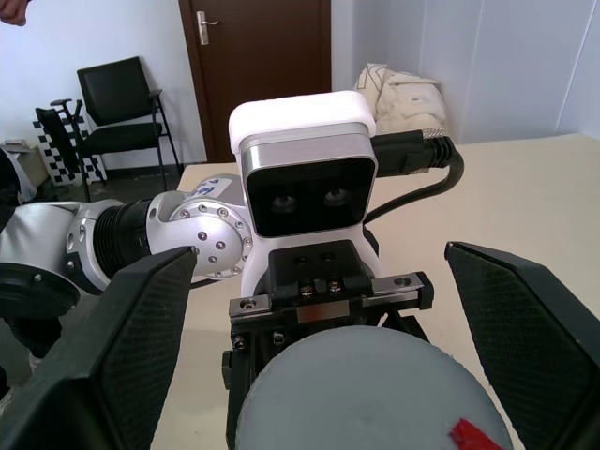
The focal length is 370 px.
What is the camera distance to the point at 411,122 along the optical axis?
3.321 ft

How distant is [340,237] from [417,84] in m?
1.041

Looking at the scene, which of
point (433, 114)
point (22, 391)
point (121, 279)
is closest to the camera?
point (22, 391)

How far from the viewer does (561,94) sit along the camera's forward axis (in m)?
0.758

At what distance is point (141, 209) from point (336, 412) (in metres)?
0.193

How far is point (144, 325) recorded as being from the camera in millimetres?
69

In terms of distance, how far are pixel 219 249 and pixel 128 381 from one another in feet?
0.499

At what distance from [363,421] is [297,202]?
76 mm

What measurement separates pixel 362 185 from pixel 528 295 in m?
0.066

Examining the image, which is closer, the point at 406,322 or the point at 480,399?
the point at 480,399

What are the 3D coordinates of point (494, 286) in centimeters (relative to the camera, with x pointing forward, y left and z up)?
(7.9, -4.4, -1.4)

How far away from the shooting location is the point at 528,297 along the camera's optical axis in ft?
0.225

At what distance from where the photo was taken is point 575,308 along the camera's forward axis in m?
0.064

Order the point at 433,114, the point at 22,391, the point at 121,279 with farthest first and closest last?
the point at 433,114
the point at 121,279
the point at 22,391

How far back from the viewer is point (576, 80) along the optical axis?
72.6cm

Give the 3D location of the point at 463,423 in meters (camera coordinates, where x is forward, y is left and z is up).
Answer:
(0.066, -0.031, -0.036)

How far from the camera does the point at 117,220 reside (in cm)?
22.8

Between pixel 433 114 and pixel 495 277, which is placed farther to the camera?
pixel 433 114

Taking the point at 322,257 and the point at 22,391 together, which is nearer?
the point at 22,391

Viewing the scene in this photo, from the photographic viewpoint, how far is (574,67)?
0.725 m

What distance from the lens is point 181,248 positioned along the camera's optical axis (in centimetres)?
9.5

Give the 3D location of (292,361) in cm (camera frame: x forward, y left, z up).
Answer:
(7.8, 0.0, -2.9)

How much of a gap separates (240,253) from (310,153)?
116 millimetres
